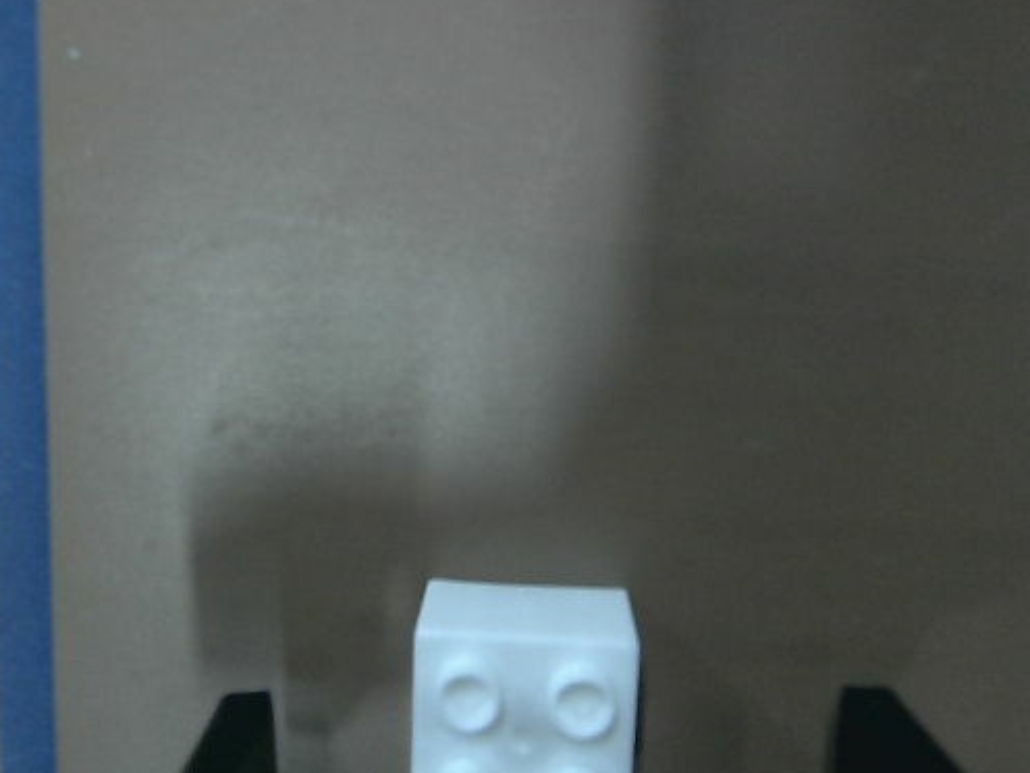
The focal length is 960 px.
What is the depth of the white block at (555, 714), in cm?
14.0
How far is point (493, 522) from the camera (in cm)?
15.9
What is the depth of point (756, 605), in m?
0.16
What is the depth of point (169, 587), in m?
0.16
